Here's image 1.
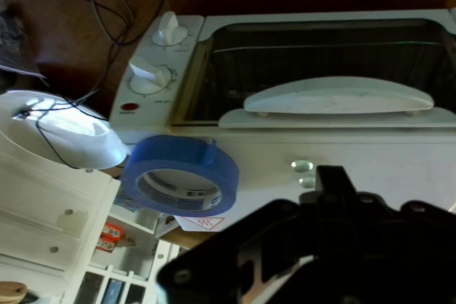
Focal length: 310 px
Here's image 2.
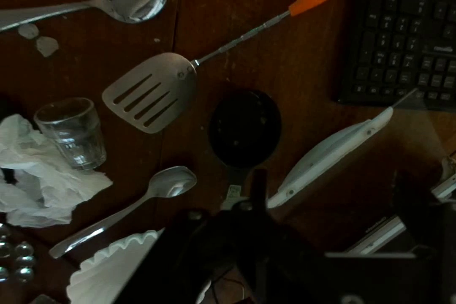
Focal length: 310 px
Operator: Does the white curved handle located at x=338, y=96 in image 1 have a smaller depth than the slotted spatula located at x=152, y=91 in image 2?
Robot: yes
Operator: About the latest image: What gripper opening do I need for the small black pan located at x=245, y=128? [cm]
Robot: 8.6 cm
